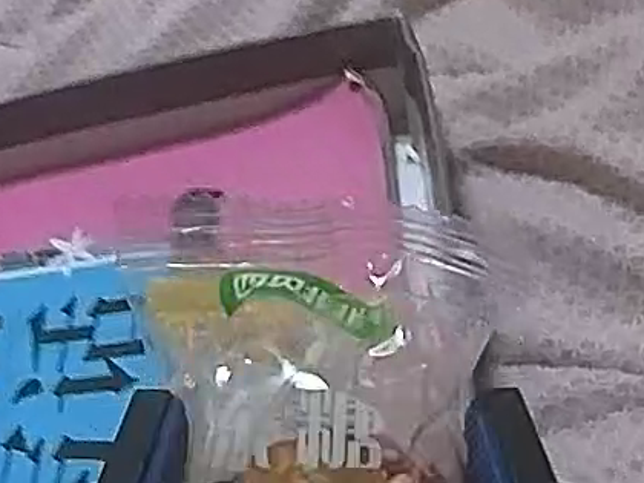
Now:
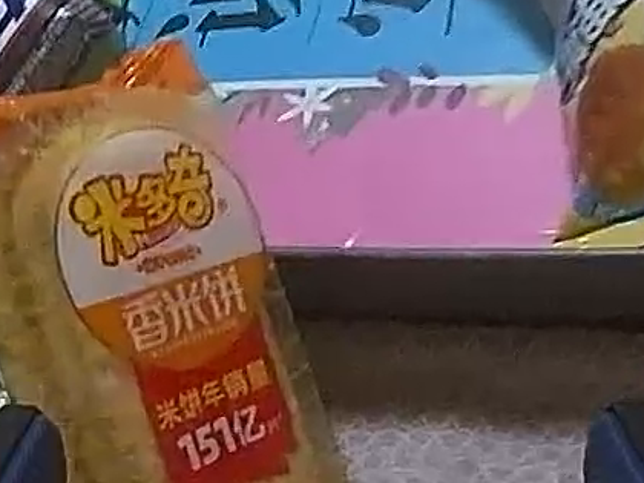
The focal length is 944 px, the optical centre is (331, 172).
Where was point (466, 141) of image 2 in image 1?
out of view
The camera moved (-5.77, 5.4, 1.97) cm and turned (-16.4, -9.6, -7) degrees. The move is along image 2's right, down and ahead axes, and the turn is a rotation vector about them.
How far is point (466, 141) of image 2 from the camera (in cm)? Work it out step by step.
Match in image 1: out of view, so can't triangulate
Depth ~ 19.3 cm
